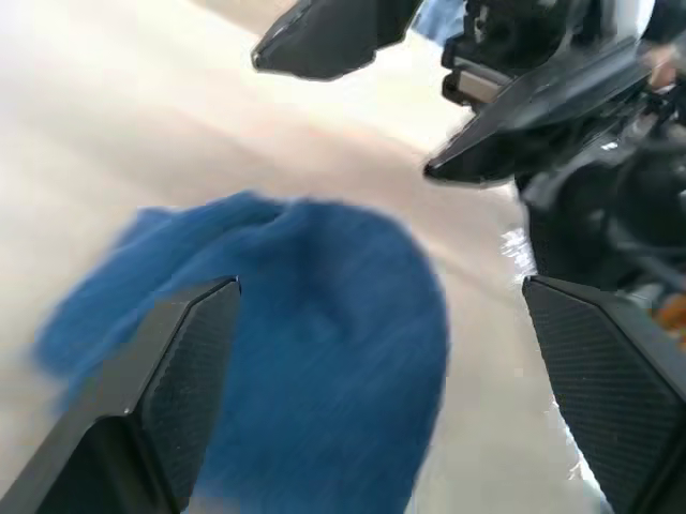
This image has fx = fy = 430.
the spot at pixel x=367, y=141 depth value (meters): 0.272
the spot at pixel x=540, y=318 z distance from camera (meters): 0.098
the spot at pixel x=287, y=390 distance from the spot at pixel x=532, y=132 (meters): 0.096
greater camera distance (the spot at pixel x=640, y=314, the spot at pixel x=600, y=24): spot at pixel x=600, y=24
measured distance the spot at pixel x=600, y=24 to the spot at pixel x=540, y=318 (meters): 0.089
